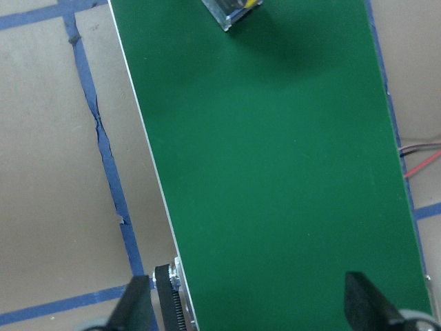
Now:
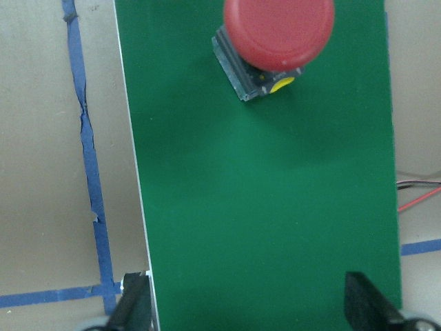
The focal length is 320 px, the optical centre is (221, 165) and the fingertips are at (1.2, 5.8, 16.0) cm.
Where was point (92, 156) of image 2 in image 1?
[111, 163]
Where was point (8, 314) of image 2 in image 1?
[52, 320]
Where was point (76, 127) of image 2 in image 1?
[93, 138]
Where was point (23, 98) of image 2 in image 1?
[42, 119]
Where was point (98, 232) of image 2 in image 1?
[125, 233]
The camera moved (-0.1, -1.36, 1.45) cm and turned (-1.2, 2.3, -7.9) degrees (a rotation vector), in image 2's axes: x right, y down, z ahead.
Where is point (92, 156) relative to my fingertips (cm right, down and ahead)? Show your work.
In image 1: (111, 163)
Lens distortion: small
Without the rotation = (111, 163) rotated by (1.2, -2.3, 7.9) degrees = (98, 140)
Shift in y = 140 - 156 = -16 px
Pixels from centre = 140 - 165 = -25 px
Depth = (focal length · move down - pixels from centre · move ahead) / shift = (320 · (-1.36) - (-25) · 1.45) / (-16) = (-435.2 - (-36.25)) / (-16) = -398.95 / (-16) = 24.9 cm
Right of the camera = (x - centre x) · depth / focal length = (92 - 221) · 24.9 / 320 = -10.0 cm
Down from the camera = (y - centre y) · depth / focal length = (156 - 165) · 24.9 / 320 = -0.7 cm
Offset = (right, down, depth) - fingertips = (-10.0, -0.7, 24.9) - (1.2, 5.8, 16.0) = (-11.2, -6.5, 8.9) cm
Between the fingers? no
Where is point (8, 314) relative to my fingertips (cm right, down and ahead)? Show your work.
In image 1: (52, 320)
Lens distortion: small
Without the rotation = (52, 320) rotated by (1.2, -2.3, 7.9) degrees = (17, 290)
Shift in y = 290 - 314 = -24 px
Pixels from centre = 290 - 165 = 125 px
Depth = (focal length · move down - pixels from centre · move ahead) / shift = (320 · (-1.36) - 125 · 1.45) / (-24) = (-435.2 - 181.25) / (-24) = -616.45 / (-24) = 25.7 cm
Right of the camera ≈ -17.3 cm
Down from the camera ≈ 12.1 cm
Offset = (right, down, depth) - fingertips = (-17.3, 12.1, 25.7) - (1.2, 5.8, 16.0) = (-18.5, 6.3, 9.7) cm
Between the fingers? no
